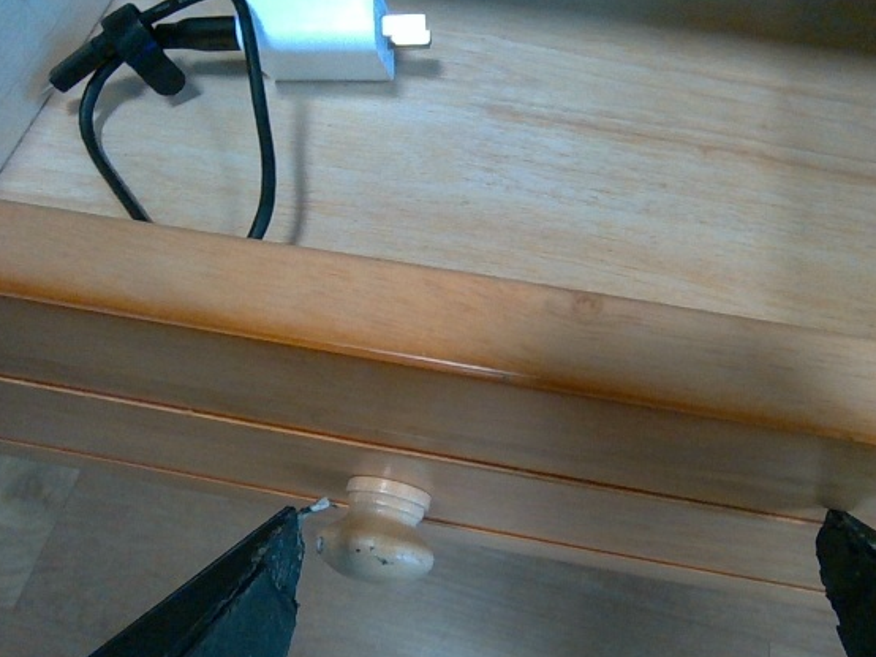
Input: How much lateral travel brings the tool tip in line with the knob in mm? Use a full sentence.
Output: Laterally, the knob lies away from the gripper tips by 29 millimetres to the left.
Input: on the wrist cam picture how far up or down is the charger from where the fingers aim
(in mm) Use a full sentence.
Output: Relative to where the jaws point in the wrist view, the charger is 67 millimetres up.
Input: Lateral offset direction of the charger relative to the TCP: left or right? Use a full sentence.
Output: The charger lies to the gripper's left.
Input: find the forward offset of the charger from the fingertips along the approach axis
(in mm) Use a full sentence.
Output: Moving straight along its axis, the tool tip reaches the level of the charger after 142 millimetres.
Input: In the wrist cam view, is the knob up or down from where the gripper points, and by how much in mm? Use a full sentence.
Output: Aligning the fingers with the knob, as seen in the wrist camera, takes a vertical move of 6 millimetres down.
